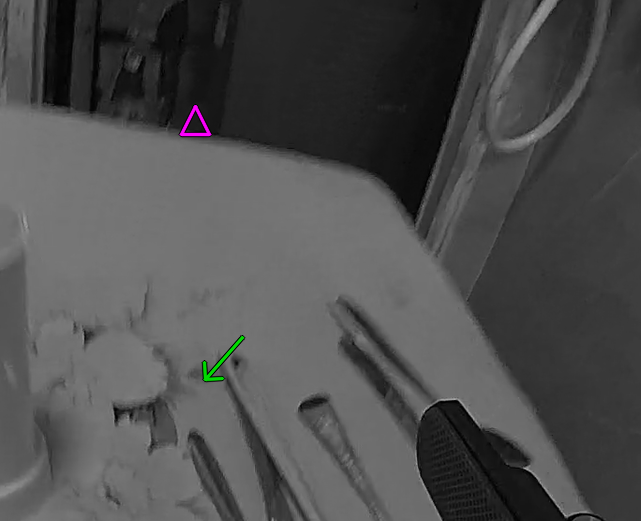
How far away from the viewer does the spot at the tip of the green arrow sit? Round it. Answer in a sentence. Its depth is about 30 cm.
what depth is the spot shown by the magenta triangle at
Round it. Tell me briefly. Around 139 cm.
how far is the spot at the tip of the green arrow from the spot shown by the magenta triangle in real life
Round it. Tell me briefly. 119 cm
